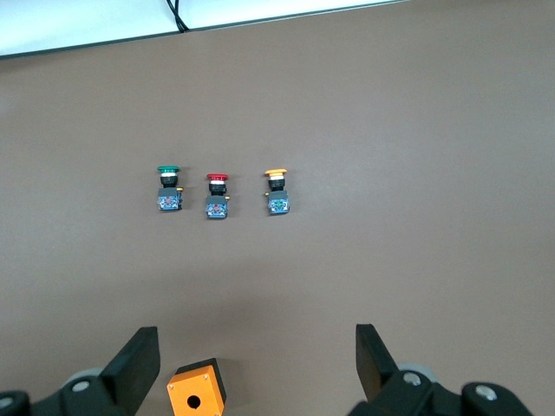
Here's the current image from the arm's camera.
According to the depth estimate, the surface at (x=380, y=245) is 605 mm from the camera.
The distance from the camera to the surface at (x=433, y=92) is 609 mm.
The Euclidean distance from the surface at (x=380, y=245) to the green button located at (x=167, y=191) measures 388 mm.
